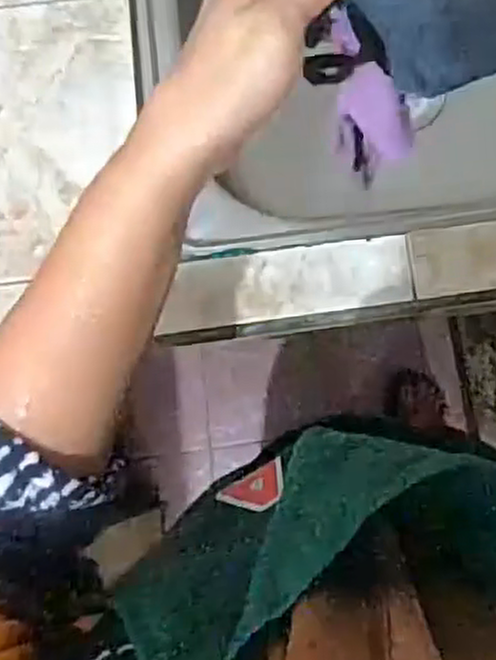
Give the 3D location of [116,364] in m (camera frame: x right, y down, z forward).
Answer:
(-0.057, 0.012, 0.346)

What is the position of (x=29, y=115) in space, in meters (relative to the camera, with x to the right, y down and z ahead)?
(-0.184, -0.186, 0.635)

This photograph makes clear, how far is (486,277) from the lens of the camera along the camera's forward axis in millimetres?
572

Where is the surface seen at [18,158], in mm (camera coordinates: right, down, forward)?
(-190, -147, 632)

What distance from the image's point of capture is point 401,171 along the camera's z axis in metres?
0.566

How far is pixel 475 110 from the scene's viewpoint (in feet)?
1.680

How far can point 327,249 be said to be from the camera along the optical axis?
0.602 m

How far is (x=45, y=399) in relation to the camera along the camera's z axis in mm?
333

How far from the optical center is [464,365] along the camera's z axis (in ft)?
1.944

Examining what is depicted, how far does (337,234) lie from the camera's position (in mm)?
601

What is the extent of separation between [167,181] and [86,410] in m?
0.106

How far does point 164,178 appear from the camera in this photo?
31.3 centimetres

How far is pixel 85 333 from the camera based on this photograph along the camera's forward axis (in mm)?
331
